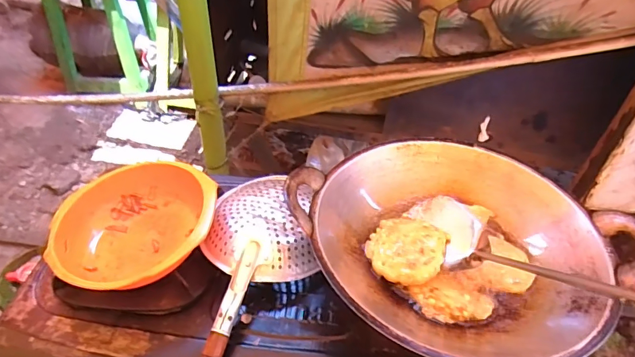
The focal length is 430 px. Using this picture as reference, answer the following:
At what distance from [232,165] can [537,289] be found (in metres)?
0.753

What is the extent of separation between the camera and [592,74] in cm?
103.3

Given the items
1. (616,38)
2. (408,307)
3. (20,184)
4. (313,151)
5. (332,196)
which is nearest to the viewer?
(408,307)

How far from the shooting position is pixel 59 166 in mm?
1422

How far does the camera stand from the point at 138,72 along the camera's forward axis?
60.72 inches

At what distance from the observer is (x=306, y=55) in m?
0.907

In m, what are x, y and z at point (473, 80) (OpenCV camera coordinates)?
(0.393, -0.247, 1.082)

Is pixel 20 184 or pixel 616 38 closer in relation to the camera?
pixel 616 38

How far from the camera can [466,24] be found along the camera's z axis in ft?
2.786

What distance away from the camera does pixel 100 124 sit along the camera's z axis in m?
1.555

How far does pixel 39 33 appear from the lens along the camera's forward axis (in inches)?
57.72

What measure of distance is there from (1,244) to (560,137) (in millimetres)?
1629

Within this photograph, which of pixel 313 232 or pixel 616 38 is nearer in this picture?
pixel 313 232

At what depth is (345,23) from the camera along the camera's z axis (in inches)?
33.82

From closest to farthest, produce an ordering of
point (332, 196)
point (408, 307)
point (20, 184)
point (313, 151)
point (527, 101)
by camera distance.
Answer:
point (408, 307) → point (332, 196) → point (527, 101) → point (313, 151) → point (20, 184)

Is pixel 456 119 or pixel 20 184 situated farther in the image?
pixel 20 184

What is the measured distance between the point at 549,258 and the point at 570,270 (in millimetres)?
28

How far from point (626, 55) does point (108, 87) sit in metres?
1.589

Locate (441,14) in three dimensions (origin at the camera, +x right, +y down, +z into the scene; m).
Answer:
(0.241, -0.318, 0.833)

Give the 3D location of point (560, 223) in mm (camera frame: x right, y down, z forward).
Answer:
(299, 55, 527)

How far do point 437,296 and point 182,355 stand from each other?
302 mm

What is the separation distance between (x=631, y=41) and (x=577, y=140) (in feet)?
1.232

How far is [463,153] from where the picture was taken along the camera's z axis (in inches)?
23.91
